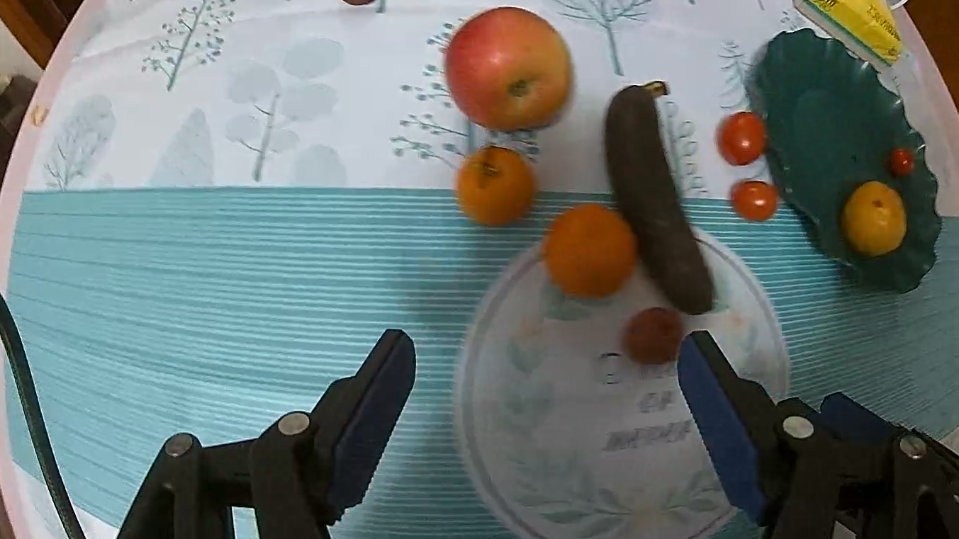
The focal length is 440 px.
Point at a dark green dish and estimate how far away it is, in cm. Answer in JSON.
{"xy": [833, 123], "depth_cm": 31.3}
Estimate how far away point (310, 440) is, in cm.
6.9
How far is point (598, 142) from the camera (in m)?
0.26
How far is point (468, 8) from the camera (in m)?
0.28
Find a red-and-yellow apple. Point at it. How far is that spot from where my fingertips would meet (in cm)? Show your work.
Where the fingertips would meet: pixel (540, 338), depth ≈ 13.1 cm
Red-and-yellow apple: pixel (506, 59), depth ≈ 20.1 cm
Forward = object depth - fingertip depth = 20.1 - 13.1 = 7.0 cm
Right of the fingertips ≈ -1.7 cm
Down from the fingertips ≈ -11.5 cm
Distance = √(forward² + right² + down²) = √(7.0² + (-1.7)² + (-11.5)²) = 13.6 cm
